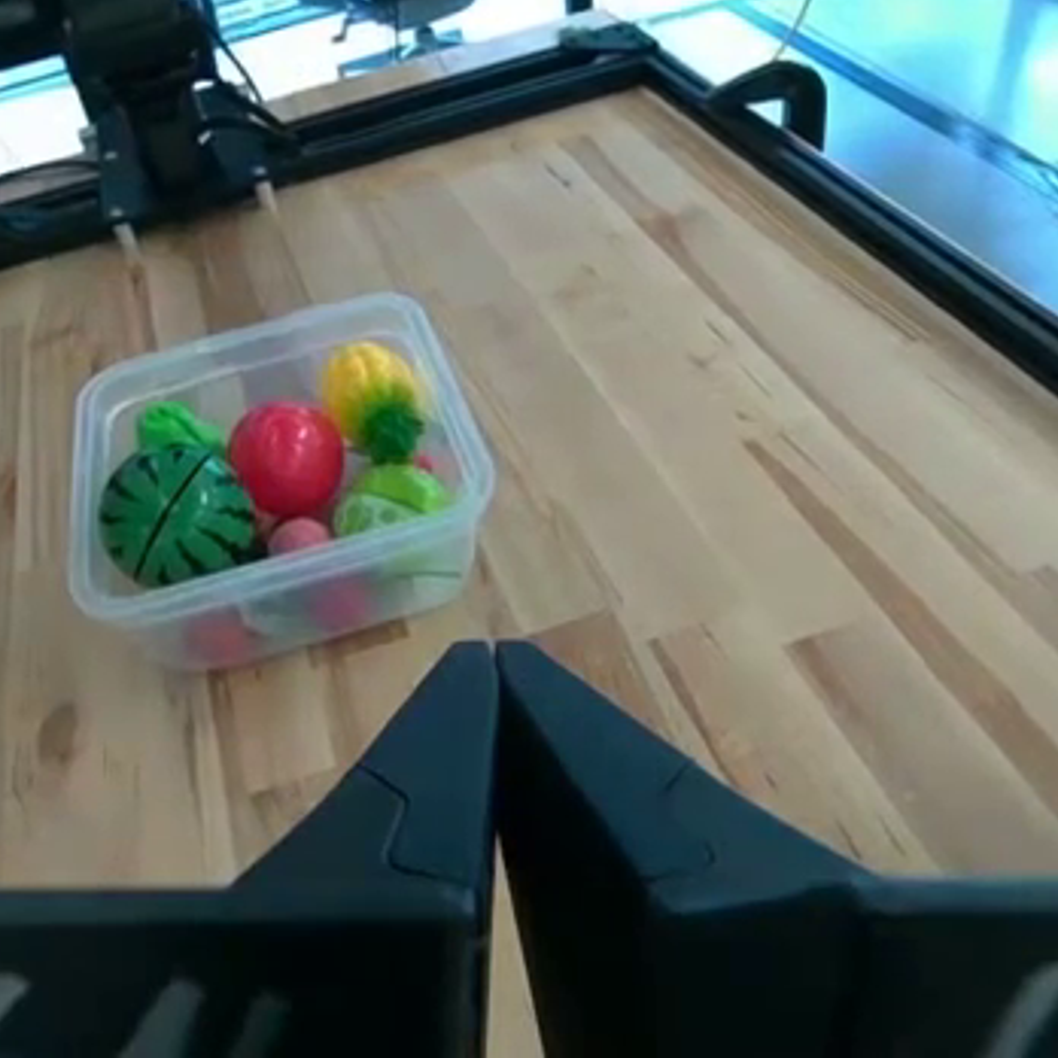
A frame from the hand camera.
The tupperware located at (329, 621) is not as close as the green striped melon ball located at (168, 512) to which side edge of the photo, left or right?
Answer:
Left.
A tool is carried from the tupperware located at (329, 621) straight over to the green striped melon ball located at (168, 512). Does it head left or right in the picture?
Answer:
Left.
